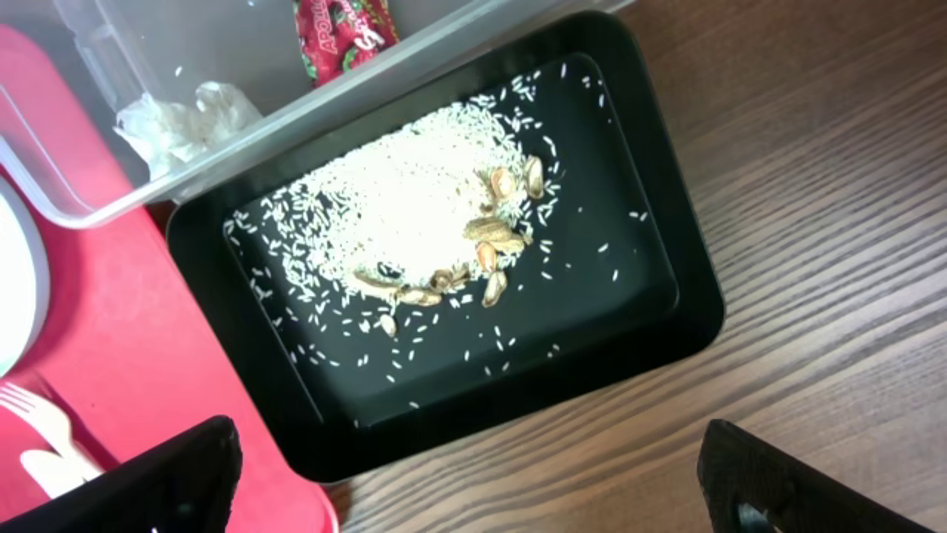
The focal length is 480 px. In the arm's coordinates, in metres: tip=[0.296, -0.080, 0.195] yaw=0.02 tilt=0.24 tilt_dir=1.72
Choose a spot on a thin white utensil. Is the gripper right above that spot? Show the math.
Thin white utensil: pixel (27, 404)
Where the gripper would land: (481, 260)
Gap right in the picture ≈ -0.318 m
Gap up in the picture ≈ -0.109 m
Picture right, in the arm's axes = (cos(yaw), sin(yaw)) = (cos(0.02), sin(0.02)) = (1.000, 0.020)
Picture up, in the arm's axes = (-sin(yaw), cos(yaw)) = (-0.020, 1.000)
Move = gap right * picture right + gap up * picture up = -0.318 * (1.000, 0.020) + (-0.109) * (-0.020, 1.000) = (-0.316, -0.115) m
New position = tip + move = (0.296, -0.080) + (-0.316, -0.115) = (-0.020, -0.195) m
Length of the move = sqrt((-0.316)^2 + (-0.115)^2) = 0.336 m
Lined up (within 0.02 m)? 0.336 >= 0.02, so no
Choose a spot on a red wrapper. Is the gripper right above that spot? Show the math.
Red wrapper: pixel (346, 31)
Where the gripper would land: (481, 260)
Gap right in the picture ≈ -0.074 m
Gap up in the picture ≈ 0.128 m
Picture right, in the arm's axes = (cos(yaw), sin(yaw)) = (cos(0.02), sin(0.02)) = (1.000, 0.020)
Picture up, in the arm's axes = (-sin(yaw), cos(yaw)) = (-0.020, 1.000)
Move = gap right * picture right + gap up * picture up = -0.074 * (1.000, 0.020) + 0.128 * (-0.020, 1.000) = (-0.077, 0.127) m
New position = tip + move = (0.296, -0.080) + (-0.077, 0.127) = (0.219, 0.047) m
Length of the move = sqrt((-0.077)^2 + 0.127^2) = 0.149 m
Lined up (within 0.02 m)? 0.149 >= 0.02, so no
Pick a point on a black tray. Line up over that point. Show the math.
Black tray: pixel (626, 324)
Where the gripper would land: (481, 260)
Gap right in the picture ≈ 0.090 m
Gap up in the picture ≈ -0.041 m
Picture right, in the arm's axes = (cos(yaw), sin(yaw)) = (cos(0.02), sin(0.02)) = (1.000, 0.020)
Picture up, in the arm's axes = (-sin(yaw), cos(yaw)) = (-0.020, 1.000)
Move = gap right * picture right + gap up * picture up = 0.090 * (1.000, 0.020) + (-0.041) * (-0.020, 1.000) = (0.091, -0.039) m
New position = tip + move = (0.296, -0.080) + (0.091, -0.039) = (0.387, -0.119) m
Length of the move = sqrt(0.091^2 + (-0.039)^2) = 0.099 m
Lined up before the move (within 0.02 m)? 0.099 >= 0.02, so no
